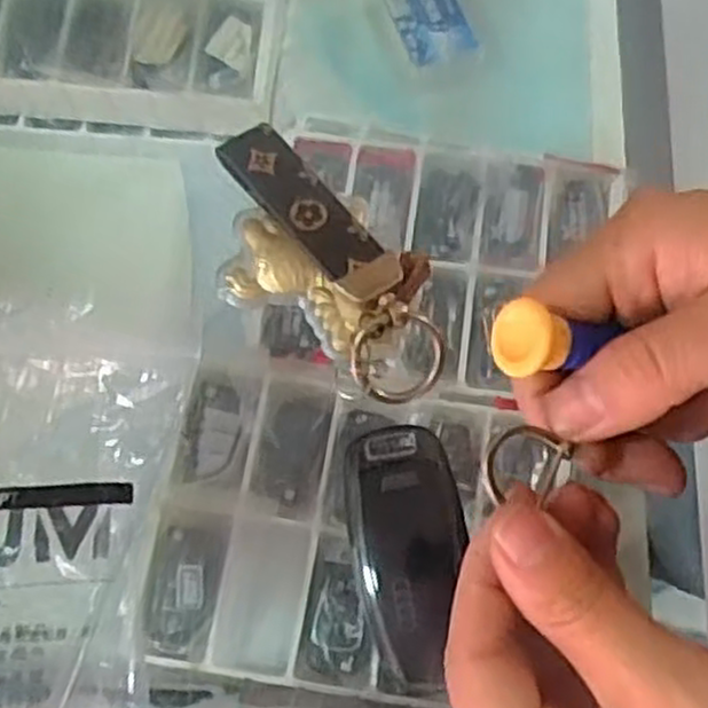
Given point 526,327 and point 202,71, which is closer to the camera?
point 526,327

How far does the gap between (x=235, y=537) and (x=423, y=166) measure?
277 millimetres

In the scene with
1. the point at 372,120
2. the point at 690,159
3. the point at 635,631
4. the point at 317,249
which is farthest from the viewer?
the point at 372,120

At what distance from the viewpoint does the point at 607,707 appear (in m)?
0.182

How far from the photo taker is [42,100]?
2.001 ft

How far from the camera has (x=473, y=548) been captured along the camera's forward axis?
8.01 inches

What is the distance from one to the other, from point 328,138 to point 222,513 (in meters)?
0.268

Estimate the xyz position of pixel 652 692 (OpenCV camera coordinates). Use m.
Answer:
(0.060, 0.068, 0.174)

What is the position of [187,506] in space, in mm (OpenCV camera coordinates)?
(-97, 90, 520)

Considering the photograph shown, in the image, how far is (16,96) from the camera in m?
0.610

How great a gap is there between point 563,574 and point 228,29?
522 mm

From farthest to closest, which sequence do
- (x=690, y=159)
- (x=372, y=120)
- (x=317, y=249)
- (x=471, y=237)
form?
(x=372, y=120) > (x=471, y=237) > (x=690, y=159) > (x=317, y=249)

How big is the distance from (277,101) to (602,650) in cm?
53.5

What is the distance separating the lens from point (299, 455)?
52.2cm

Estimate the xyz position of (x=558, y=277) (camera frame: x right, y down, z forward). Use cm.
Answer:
(4.9, -1.8, 20.9)

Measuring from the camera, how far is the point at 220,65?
1.980 ft

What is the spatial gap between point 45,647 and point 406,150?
16.90 inches

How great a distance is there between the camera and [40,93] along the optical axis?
604 millimetres

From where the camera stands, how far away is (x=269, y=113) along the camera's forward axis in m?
0.627

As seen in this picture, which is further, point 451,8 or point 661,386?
point 451,8

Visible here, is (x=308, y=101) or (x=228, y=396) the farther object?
(x=308, y=101)

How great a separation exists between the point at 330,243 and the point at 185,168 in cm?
39.7

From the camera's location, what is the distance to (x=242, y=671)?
1.617 feet
